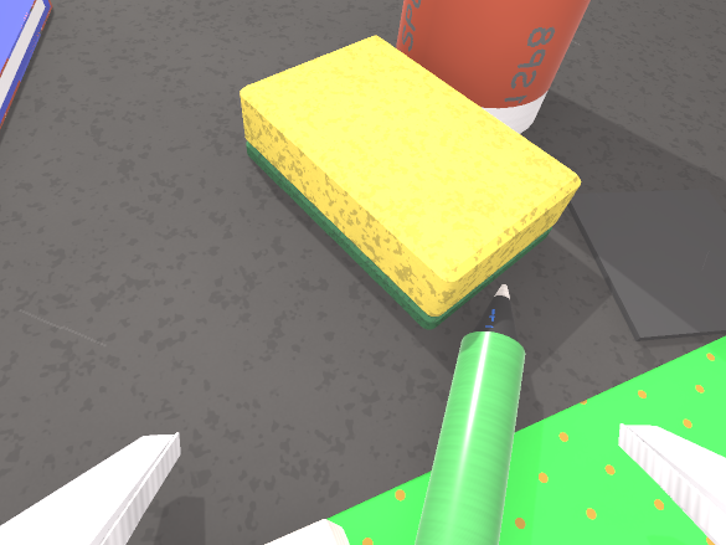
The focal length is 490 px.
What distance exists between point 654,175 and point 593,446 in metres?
0.110

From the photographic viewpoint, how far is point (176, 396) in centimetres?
11.6

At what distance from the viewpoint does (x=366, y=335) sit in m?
0.131

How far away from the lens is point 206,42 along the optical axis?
20.0 centimetres

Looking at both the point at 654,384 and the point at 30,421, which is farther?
the point at 654,384

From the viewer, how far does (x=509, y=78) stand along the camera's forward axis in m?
0.159

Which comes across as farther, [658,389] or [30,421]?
[658,389]

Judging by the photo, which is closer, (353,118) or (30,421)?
(30,421)

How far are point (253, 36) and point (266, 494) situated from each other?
180 mm

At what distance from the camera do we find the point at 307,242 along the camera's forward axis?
0.146m

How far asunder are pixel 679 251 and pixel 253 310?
13.3cm

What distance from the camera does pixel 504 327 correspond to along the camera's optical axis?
12.1cm

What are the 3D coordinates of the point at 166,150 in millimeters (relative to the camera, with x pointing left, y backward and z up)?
(66, -162, 41)

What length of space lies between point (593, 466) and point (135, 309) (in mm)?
121

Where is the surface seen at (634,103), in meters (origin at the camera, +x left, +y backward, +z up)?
(-0.114, -0.205, 0.071)

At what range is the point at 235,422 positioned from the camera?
0.114m

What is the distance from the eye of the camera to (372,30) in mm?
218
